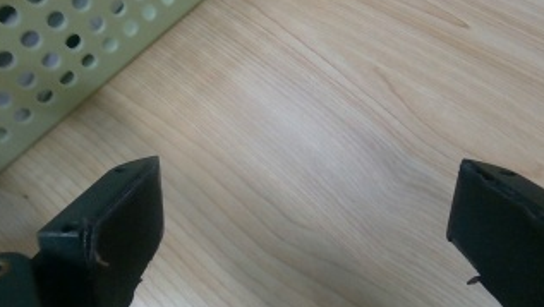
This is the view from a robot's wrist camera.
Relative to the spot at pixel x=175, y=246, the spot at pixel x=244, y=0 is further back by 3 inches.
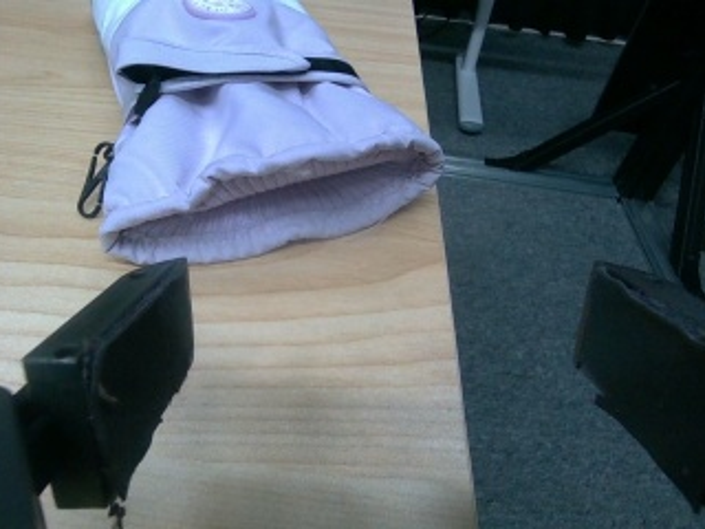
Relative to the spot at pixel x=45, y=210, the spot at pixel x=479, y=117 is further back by 49 inches.
